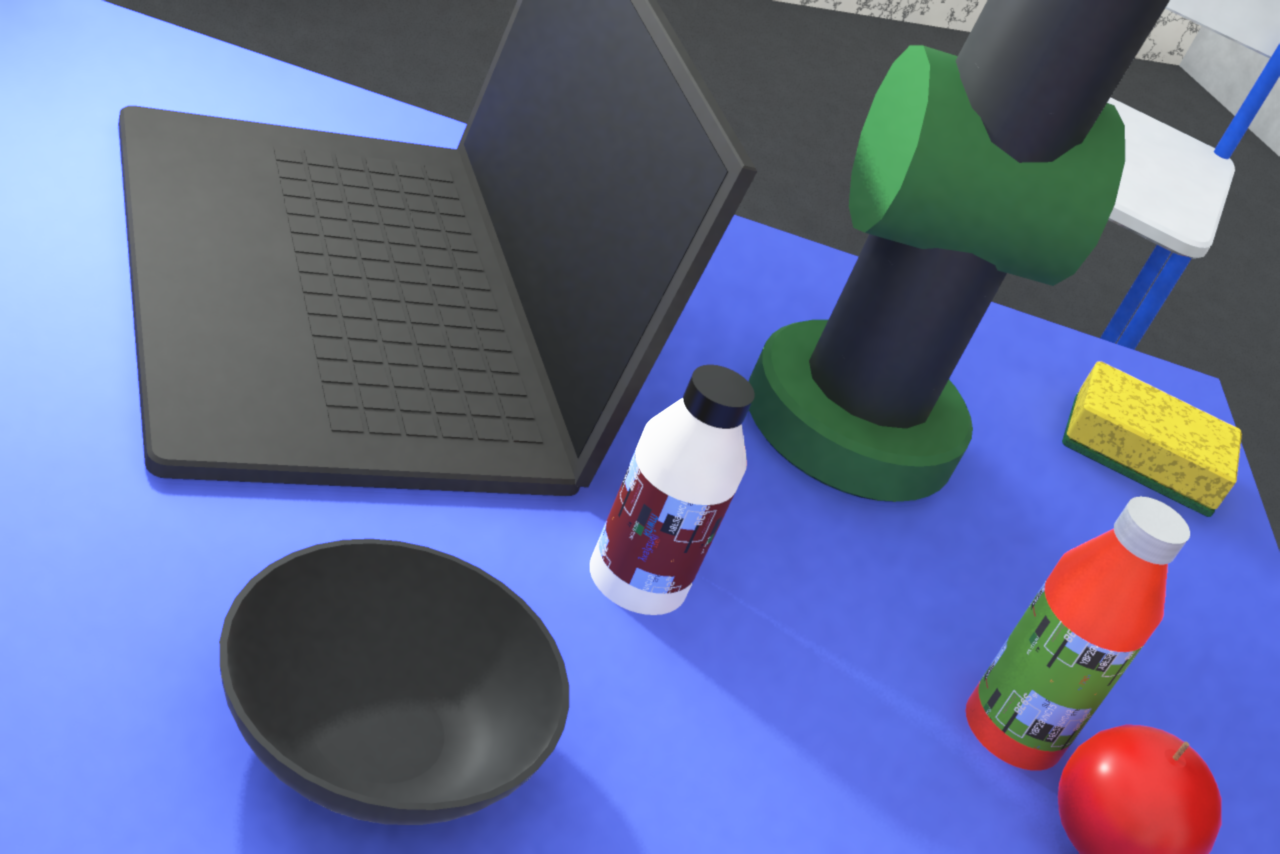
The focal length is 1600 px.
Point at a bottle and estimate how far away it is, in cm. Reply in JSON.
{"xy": [1077, 638], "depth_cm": 72.7}
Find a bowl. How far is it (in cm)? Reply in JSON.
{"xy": [392, 680], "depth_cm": 68.7}
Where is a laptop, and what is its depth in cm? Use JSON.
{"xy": [429, 269], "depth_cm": 92.2}
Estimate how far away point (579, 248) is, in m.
0.85
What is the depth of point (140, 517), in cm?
71.9
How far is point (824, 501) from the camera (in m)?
0.89
